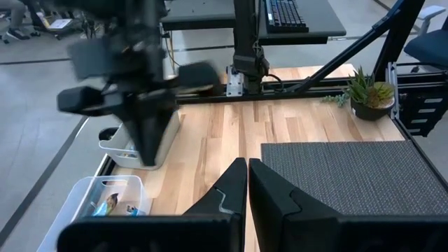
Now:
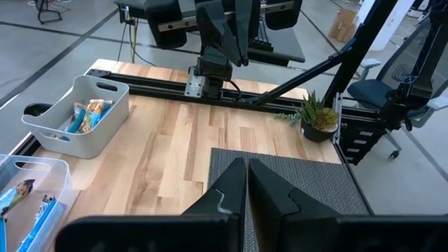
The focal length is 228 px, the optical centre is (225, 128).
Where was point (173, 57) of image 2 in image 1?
[209, 55]
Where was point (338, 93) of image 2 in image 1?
[390, 63]
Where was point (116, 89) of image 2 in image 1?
hidden
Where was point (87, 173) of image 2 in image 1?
[155, 183]
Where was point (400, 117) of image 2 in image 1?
out of view
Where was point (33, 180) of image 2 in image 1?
[116, 194]
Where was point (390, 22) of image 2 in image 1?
out of view
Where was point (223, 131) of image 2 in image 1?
[270, 125]
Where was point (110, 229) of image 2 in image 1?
on the gripper
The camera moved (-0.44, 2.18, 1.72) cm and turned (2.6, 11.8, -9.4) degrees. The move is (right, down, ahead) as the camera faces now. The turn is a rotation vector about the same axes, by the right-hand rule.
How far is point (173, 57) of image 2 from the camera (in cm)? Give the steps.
Same point in image 1: (209, 55)
Lens distortion: small
Corrected for the turn = (209, 55) rotated by (-2.6, -11.8, 9.4) degrees = (173, 59)
Parallax in y = 59 − 57 = 2 px, too small to triangulate
Depth ≈ 264.6 cm
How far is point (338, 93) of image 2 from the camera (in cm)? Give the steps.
Same point in image 1: (390, 63)
Lens distortion: small
Corrected for the turn = (390, 63) rotated by (-2.6, -11.8, 9.4) degrees = (332, 102)
Parallax in y = 102 − 93 = 9 px, too small to triangulate
Depth ≈ 66.8 cm
